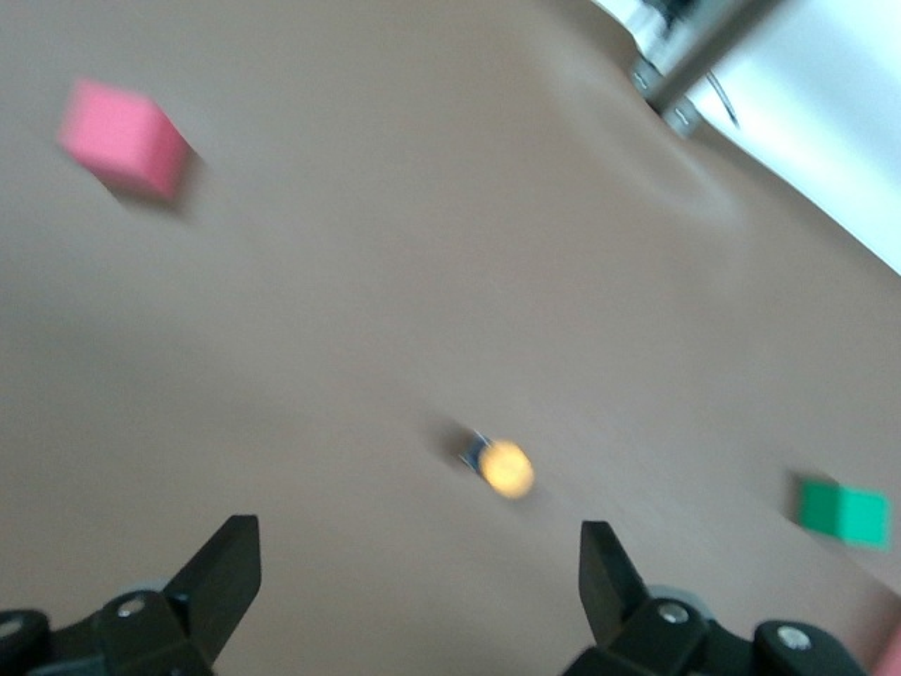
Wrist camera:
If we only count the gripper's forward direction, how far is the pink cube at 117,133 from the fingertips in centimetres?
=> 29.4
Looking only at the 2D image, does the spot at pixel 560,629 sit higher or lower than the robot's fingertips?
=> lower
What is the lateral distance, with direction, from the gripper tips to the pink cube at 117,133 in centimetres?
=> 26.5 left
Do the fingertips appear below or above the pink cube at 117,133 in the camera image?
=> below
